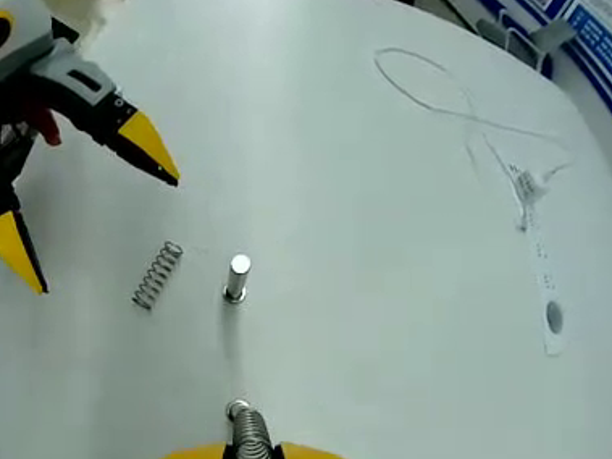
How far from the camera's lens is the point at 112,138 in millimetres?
171

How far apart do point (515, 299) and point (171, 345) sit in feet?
1.137

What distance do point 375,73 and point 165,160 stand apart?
0.356 metres

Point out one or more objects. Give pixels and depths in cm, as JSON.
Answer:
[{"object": "spring", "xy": [249, 443], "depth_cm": 10.9}]

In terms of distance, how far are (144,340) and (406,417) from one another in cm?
21.1

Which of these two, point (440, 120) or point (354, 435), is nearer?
point (354, 435)

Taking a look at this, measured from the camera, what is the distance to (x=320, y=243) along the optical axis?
28.4 centimetres

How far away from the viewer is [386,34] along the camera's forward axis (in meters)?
0.515

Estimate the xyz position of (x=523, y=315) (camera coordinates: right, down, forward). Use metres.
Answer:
(0.247, 0.083, 0.316)

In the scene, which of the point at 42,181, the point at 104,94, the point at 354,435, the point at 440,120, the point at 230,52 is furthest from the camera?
the point at 440,120

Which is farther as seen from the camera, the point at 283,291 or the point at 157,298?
the point at 283,291

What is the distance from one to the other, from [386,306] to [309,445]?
127mm

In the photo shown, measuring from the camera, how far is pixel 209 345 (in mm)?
223

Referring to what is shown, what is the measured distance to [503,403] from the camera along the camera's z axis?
10.33 inches

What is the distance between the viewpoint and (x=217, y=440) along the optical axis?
0.192 m

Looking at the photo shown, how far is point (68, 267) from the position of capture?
0.219m

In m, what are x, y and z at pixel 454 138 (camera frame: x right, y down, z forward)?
(0.199, -0.126, 0.414)

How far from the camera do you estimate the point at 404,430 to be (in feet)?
0.751
